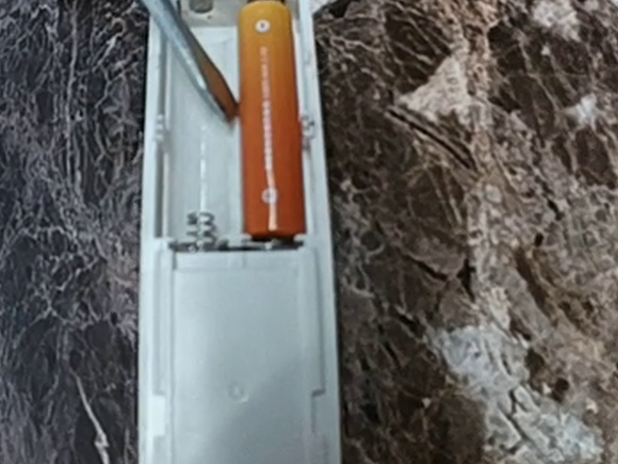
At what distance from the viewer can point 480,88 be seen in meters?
0.118

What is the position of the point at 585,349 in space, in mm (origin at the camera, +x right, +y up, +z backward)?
(51, -22, -105)

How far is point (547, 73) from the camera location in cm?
11.2

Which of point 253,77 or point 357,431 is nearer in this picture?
point 253,77

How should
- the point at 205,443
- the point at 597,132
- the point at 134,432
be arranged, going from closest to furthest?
the point at 205,443, the point at 597,132, the point at 134,432

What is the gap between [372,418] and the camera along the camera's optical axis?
0.403 feet

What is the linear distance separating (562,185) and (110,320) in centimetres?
11.8

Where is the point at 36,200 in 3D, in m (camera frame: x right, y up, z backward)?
(-0.086, 0.009, -0.180)

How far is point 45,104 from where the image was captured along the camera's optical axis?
0.183 m

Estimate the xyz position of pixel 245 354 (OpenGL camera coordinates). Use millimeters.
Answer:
(-9, -17, -85)

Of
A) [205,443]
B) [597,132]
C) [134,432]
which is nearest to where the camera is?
[205,443]

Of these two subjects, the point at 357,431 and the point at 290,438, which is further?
the point at 357,431

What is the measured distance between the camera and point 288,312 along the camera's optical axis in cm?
8.7

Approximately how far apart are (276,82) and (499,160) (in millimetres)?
48

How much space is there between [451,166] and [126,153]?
0.295 feet

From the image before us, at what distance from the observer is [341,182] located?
131 millimetres

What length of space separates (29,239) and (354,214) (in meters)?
0.111

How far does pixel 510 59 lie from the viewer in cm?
11.5

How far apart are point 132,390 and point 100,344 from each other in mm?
17

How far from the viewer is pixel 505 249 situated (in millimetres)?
113

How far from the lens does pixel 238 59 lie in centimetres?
10.2

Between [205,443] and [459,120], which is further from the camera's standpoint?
[459,120]

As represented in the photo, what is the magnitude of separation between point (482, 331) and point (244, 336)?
0.052m
